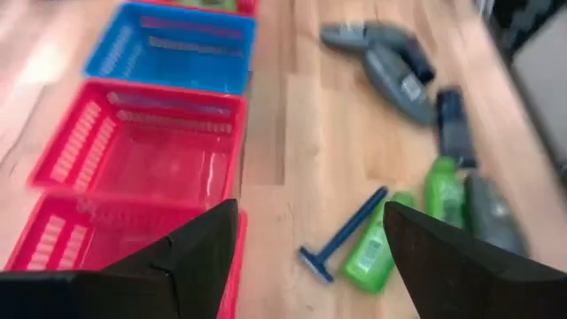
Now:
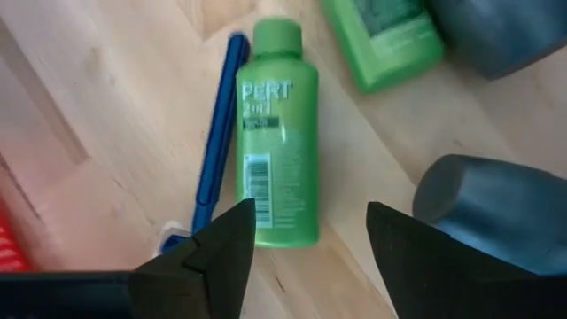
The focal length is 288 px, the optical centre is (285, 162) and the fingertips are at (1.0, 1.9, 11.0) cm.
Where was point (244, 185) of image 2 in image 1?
[365, 247]
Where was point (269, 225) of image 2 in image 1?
[366, 270]
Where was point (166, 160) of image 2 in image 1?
[319, 212]
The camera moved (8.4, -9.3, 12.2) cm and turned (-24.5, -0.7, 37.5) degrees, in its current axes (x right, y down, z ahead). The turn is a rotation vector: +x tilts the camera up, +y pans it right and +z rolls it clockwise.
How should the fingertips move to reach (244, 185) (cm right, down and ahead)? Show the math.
In image 1: (365, 247)
Lens distortion: small
Corrected for the turn = (365, 247) rotated by (24.5, 0.7, -37.5) degrees = (365, 62)
Parallax in y = 62 - 185 = -123 px
Pixels from centre = 62 - 162 = -100 px
Depth = (focal length * move down - pixels from centre * move ahead) / parallax = (288 * (-9.3) - (-100) * 12.2) / (-123) = (-2678.4 - (-1220)) / (-123) = -1458.4 / (-123) = 11.9 cm
Right of the camera = (x - centre x) * depth / focal length = (244 - 285) * 11.9 / 288 = -1.7 cm
Down from the camera = (y - centre y) * depth / focal length = (185 - 162) * 11.9 / 288 = 1.0 cm
Offset = (right, down, depth) - fingertips = (-1.7, 1.0, 11.9) - (1.0, 1.9, 11.0) = (-2.7, -0.9, 0.9) cm
Would the fingertips close on that exact spot? maybe
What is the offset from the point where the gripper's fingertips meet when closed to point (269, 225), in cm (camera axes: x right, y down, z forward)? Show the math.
In image 1: (366, 270)
Lens distortion: small
Corrected for the turn = (366, 270) rotated by (24.5, 0.7, -37.5) degrees = (377, 80)
Parallax in y = 80 - 225 = -145 px
Pixels from centre = 80 - 162 = -82 px
Depth = (focal length * move down - pixels from centre * move ahead) / parallax = (288 * (-9.3) - (-82) * 12.2) / (-145) = (-2678.4 - (-1000.4)) / (-145) = -1678 / (-145) = 11.6 cm
Right of the camera = (x - centre x) * depth / focal length = (269 - 285) * 11.6 / 288 = -0.6 cm
Down from the camera = (y - centre y) * depth / focal length = (225 - 162) * 11.6 / 288 = 2.5 cm
Offset = (right, down, depth) - fingertips = (-0.6, 2.5, 11.6) - (1.0, 1.9, 11.0) = (-1.6, 0.6, 0.6) cm
Would the fingertips close on that exact spot? yes
